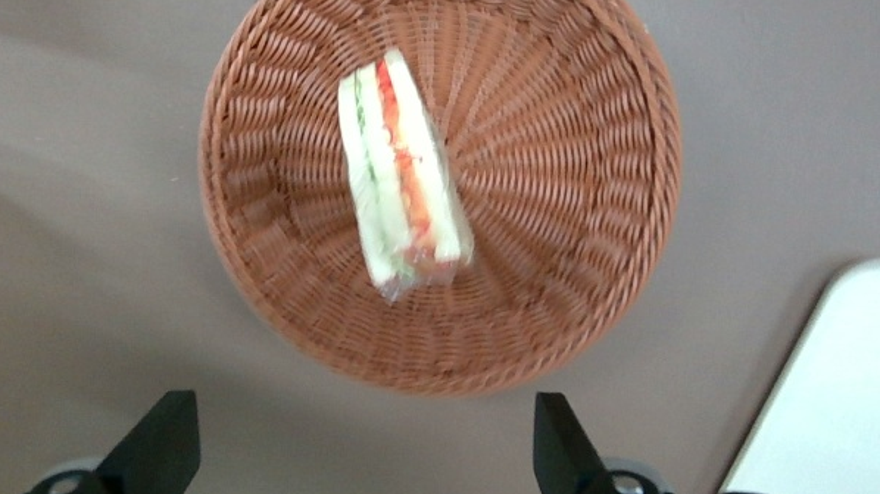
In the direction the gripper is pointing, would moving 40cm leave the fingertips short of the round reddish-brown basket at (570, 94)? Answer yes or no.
no

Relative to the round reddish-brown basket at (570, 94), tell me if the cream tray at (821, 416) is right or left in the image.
right

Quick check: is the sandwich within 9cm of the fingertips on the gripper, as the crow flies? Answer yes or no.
no

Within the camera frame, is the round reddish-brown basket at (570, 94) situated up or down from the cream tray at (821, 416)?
up

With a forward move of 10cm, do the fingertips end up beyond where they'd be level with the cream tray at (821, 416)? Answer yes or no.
no

